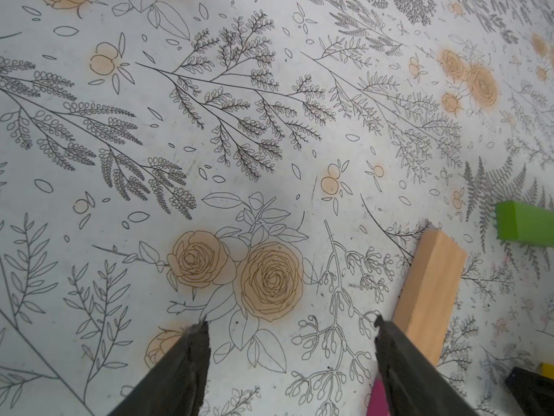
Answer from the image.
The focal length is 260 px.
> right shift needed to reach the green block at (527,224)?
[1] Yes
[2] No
1
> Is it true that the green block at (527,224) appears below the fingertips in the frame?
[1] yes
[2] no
2
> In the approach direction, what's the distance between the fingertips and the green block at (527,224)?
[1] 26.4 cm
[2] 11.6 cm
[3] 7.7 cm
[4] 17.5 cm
2
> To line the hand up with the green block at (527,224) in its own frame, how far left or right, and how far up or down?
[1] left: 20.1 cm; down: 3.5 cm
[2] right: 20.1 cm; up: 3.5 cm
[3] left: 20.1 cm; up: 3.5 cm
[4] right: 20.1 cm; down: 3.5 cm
4
